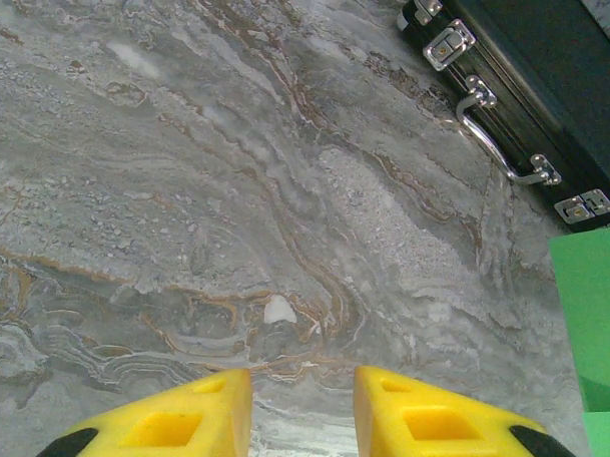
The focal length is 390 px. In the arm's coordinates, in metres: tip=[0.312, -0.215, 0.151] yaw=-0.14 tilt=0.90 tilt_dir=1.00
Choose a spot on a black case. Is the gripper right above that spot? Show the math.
Black case: pixel (525, 64)
Spot straight below the gripper: (182, 384)
Offset right in the picture ≈ 0.238 m
Offset up in the picture ≈ 0.249 m
Picture right, in the arm's axes = (cos(yaw), sin(yaw)) = (cos(-0.14), sin(-0.14)) = (0.990, -0.140)
Picture up, in the arm's axes = (-sin(yaw), cos(yaw)) = (0.140, 0.990)
Move = offset right * picture right + offset up * picture up = 0.238 * (0.990, -0.140) + 0.249 * (0.140, 0.990) = (0.270, 0.213) m
Target = tip + move = (0.312, -0.215) + (0.270, 0.213) = (0.582, -0.002) m
Length of the move = sqrt(0.270^2 + 0.213^2) = 0.344 m
Lined up (within 0.02 m)? 0.344 >= 0.02, so no
